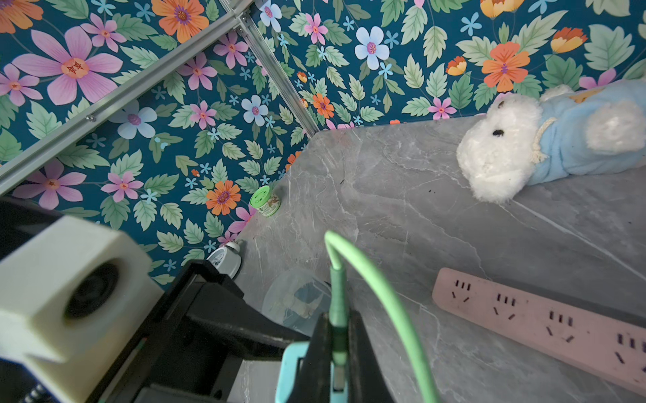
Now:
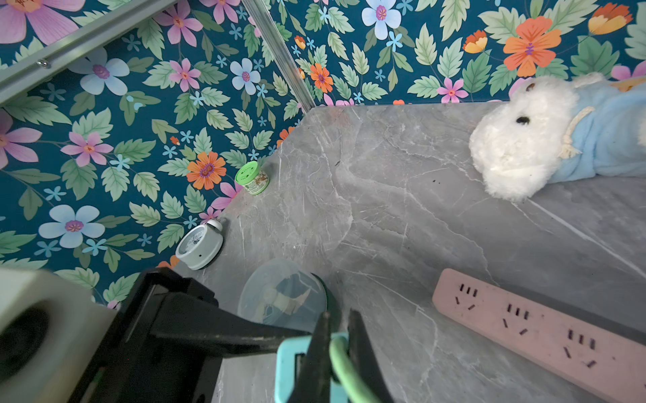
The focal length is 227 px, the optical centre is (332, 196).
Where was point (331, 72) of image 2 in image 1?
[332, 100]
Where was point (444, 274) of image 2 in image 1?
[441, 273]
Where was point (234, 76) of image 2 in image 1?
[245, 111]
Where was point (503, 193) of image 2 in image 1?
[488, 197]
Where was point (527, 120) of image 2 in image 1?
[501, 132]
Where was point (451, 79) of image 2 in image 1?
[439, 98]
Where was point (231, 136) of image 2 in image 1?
[244, 165]
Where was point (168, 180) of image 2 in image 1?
[189, 209]
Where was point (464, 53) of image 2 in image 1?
[448, 76]
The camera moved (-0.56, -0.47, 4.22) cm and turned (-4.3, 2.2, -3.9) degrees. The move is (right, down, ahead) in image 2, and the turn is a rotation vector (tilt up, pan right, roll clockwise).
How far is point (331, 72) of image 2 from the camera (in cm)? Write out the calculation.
Same point in image 1: (332, 100)
Lens distortion: small, but non-square pixels can throw off triangulation
Depth by eye ≈ 62.7 cm
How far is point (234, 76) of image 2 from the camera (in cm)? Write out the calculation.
Same point in image 1: (245, 111)
Lens distortion: small, but non-square pixels can throw off triangulation
Depth by eye ≈ 62.2 cm
